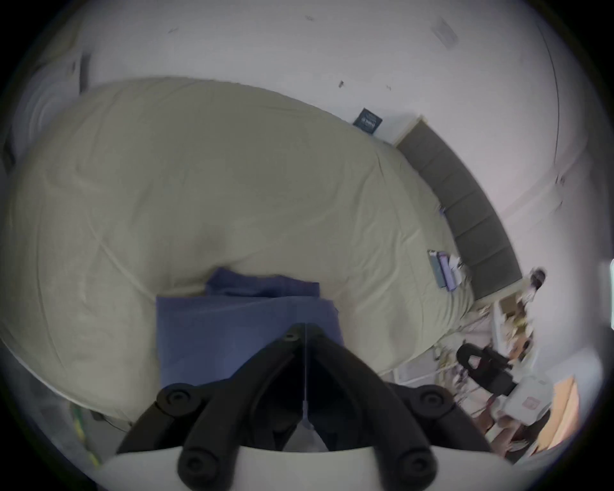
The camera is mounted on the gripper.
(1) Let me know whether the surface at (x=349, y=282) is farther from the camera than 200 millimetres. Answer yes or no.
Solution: Yes
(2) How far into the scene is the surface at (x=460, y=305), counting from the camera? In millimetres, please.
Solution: Estimated at 608 millimetres.
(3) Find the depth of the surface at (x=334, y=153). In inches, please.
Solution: The depth is 21.2 inches.
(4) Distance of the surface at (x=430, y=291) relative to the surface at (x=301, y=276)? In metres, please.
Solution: Just about 0.487 metres.
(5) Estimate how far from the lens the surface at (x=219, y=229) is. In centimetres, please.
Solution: Depth: 24.0 centimetres.
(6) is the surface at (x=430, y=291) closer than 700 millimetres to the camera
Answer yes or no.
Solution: Yes
